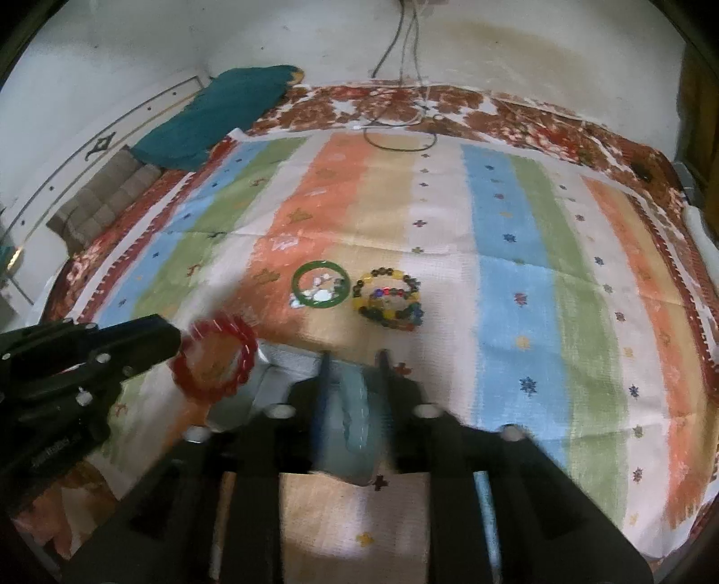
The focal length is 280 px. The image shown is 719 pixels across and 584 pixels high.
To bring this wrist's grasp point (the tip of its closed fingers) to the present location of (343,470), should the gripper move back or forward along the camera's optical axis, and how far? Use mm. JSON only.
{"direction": "forward", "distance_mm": 31}

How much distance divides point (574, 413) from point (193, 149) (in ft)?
3.269

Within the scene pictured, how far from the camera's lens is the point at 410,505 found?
186mm

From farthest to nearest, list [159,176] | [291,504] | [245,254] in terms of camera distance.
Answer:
[159,176] → [245,254] → [291,504]

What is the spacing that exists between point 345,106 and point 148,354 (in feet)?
2.878

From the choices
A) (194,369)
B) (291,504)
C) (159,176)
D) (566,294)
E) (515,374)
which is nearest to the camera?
(291,504)

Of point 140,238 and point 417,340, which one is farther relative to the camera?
point 140,238

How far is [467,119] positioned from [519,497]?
2.849ft

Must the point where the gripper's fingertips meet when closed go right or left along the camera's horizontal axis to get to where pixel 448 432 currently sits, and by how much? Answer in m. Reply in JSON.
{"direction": "right", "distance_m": 0.026}

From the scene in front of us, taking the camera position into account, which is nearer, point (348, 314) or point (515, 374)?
point (515, 374)

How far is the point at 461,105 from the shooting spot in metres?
0.679

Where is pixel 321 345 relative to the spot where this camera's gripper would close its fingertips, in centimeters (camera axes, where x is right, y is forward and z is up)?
(-4.2, 16.7, -2.0)

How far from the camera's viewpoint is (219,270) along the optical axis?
0.370 meters

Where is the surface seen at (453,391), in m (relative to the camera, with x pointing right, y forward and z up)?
(0.094, 0.251, -0.096)

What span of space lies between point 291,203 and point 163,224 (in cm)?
30.7

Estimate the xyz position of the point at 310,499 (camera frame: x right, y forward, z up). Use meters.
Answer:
(-0.043, 0.194, -0.184)

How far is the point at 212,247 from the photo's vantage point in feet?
1.329

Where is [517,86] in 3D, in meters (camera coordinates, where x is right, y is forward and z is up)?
(0.550, 0.633, 0.721)

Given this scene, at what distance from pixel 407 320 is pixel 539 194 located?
0.410m

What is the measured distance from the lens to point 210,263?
0.383m

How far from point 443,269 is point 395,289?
2.77 inches

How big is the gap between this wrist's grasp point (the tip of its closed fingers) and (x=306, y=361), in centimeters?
11.5

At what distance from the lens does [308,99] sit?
78.1cm

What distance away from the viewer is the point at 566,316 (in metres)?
0.287

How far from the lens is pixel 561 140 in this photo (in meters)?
0.576

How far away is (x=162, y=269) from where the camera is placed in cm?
39.0

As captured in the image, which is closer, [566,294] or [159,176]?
[566,294]
